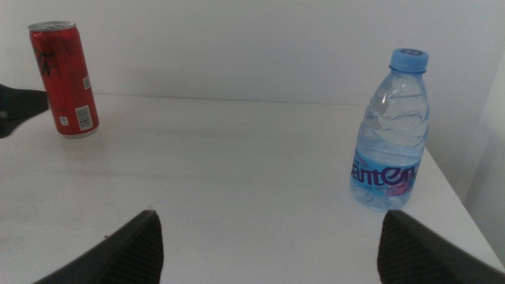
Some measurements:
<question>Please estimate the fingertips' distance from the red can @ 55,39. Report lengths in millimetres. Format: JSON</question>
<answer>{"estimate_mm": 432}</answer>
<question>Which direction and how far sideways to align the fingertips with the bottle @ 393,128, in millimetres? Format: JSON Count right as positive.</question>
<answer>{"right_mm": 130}</answer>
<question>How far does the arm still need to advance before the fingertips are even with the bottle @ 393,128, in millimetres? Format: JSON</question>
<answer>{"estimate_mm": 231}</answer>
